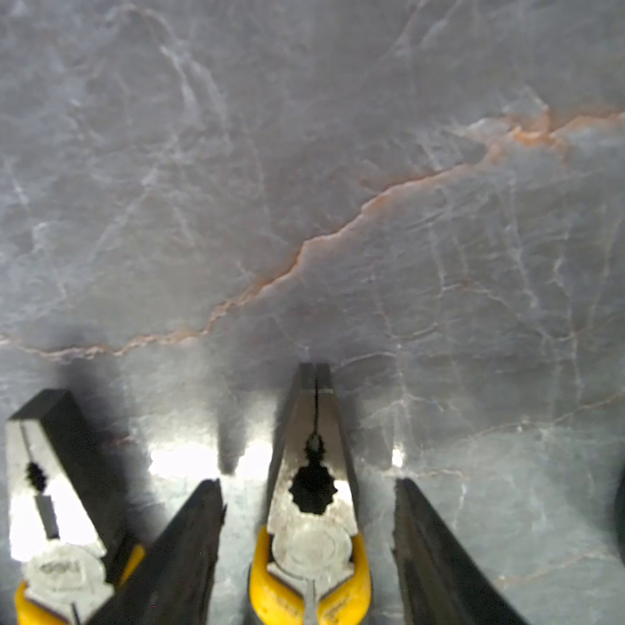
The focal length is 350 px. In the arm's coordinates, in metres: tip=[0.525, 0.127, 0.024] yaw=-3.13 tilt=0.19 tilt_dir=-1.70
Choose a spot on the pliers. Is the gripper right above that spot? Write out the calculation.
Pliers: pixel (76, 552)
Going straight down, the gripper lands at: (304, 503)
Error right in the image ≈ -0.060 m
Error up in the image ≈ -0.009 m
Image right, in the arm's axes = (cos(yaw), sin(yaw)) = (cos(-3.13), sin(-3.13)) = (-1.000, -0.012)
Image up, in the arm's axes = (-sin(yaw), cos(yaw)) = (0.012, -1.000)
Move = error right · image right + error up · image up = -0.060 · (-1.000, -0.012) + (-0.009) · (0.012, -1.000) = (0.060, 0.010) m
Goal = tip + move = (0.525, 0.127) + (0.060, 0.010) = (0.585, 0.137) m
Length of the move = √(0.060² + 0.010²) = 0.061 m
Lined up (within 0.02 m)? 0.061 ≥ 0.02, so no
